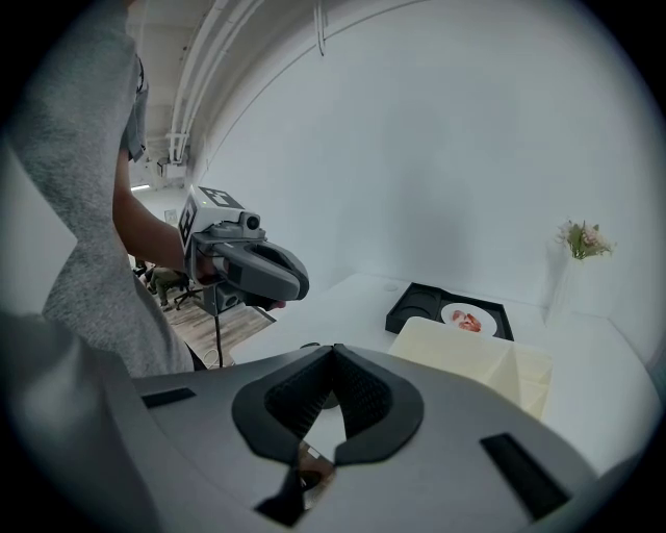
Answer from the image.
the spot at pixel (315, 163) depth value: 71.0 centimeters
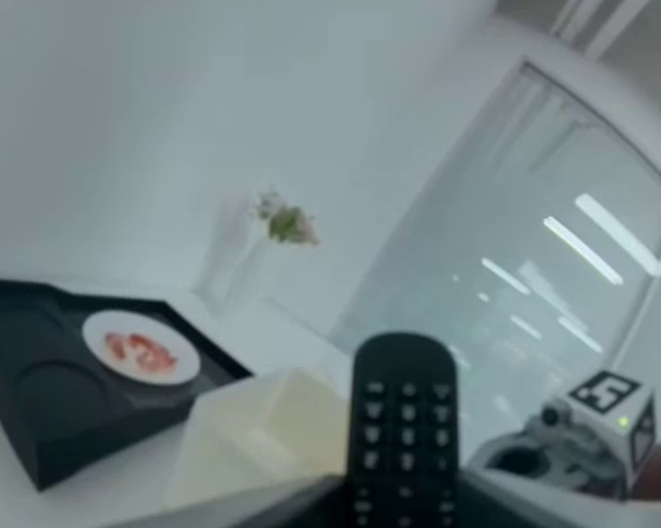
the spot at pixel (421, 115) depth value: 114.6 centimeters
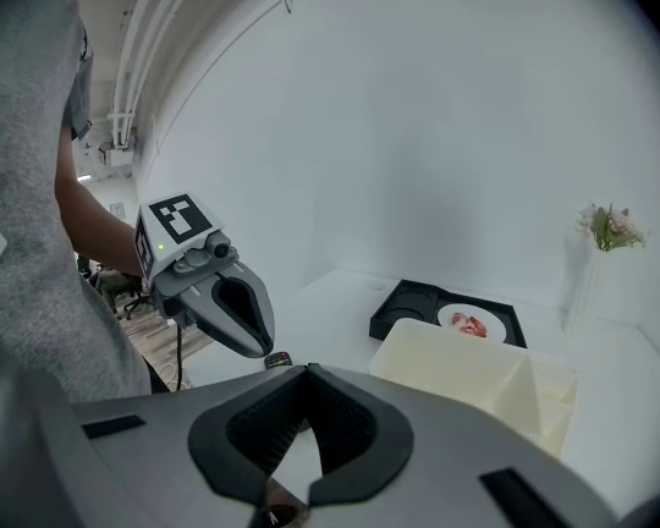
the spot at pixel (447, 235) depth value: 50.0 centimeters
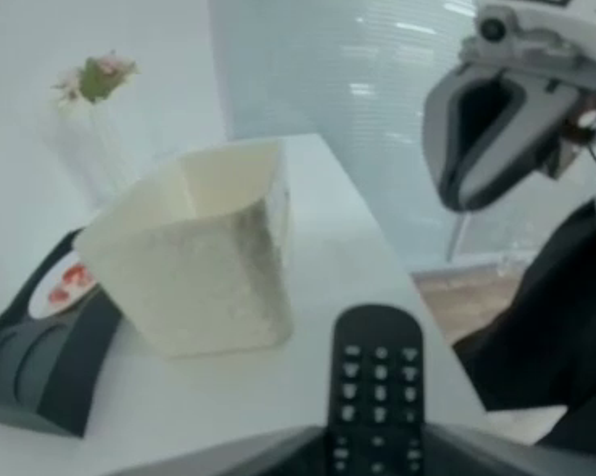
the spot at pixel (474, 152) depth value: 10.7 centimeters
